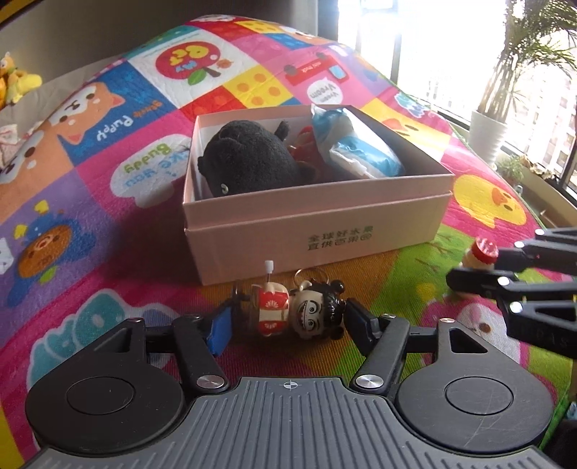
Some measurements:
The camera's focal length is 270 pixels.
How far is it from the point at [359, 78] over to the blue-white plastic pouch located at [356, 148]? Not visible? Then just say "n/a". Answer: About 19.4 in.
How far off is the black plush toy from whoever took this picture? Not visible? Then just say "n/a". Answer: Roughly 7.0 in from the viewpoint.
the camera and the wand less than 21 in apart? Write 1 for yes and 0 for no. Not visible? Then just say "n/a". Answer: n/a
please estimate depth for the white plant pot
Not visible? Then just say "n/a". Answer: Somewhere near 52.3 in.
